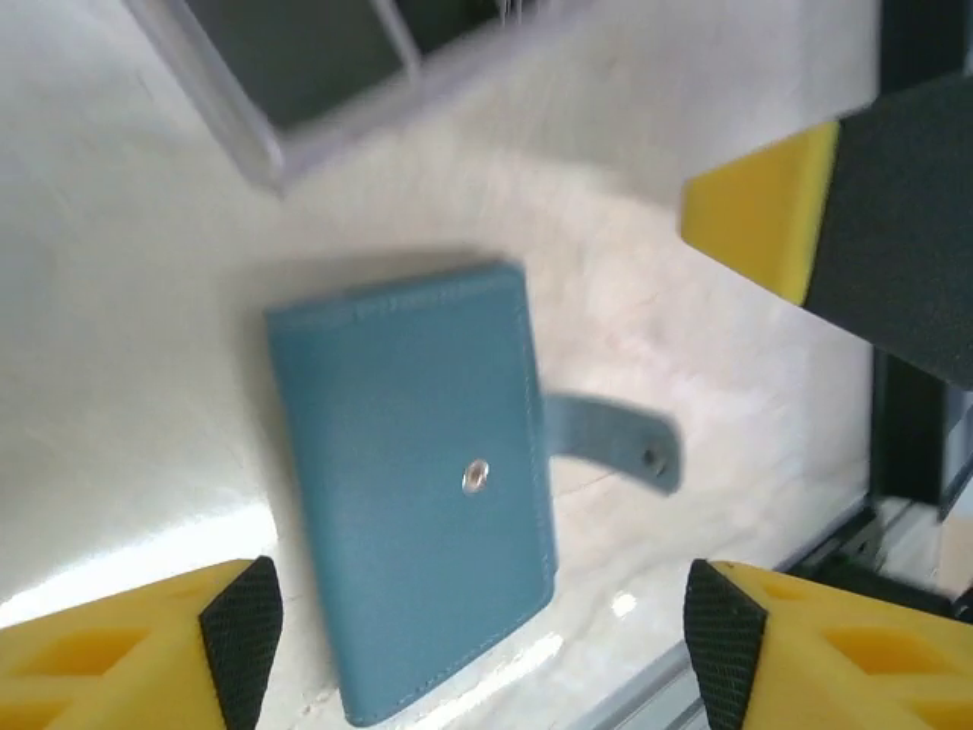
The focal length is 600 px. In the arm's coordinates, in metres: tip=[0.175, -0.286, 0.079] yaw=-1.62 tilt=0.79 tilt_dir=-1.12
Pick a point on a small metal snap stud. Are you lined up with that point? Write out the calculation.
Small metal snap stud: pixel (475, 478)
Spot straight below the gripper: (319, 505)
Offset right in the image ~ 0.045 m
Offset up in the image ~ -0.002 m
Image right, in the arm's axes = (cos(yaw), sin(yaw)) = (cos(-1.62), sin(-1.62)) = (-0.049, -0.999)
Image up, in the arm's axes = (-sin(yaw), cos(yaw)) = (0.999, -0.049)
Move = offset right * image right + offset up * image up = 0.045 * (-0.049, -0.999) + (-0.002) * (0.999, -0.049) = (-0.004, -0.045) m
Goal = tip + move = (0.175, -0.286) + (-0.004, -0.045) = (0.171, -0.331) m
Length of the move = sqrt((-0.004)**2 + (-0.045)**2) = 0.045 m
Lined up (within 0.02 m)? 0.045 >= 0.02, so no
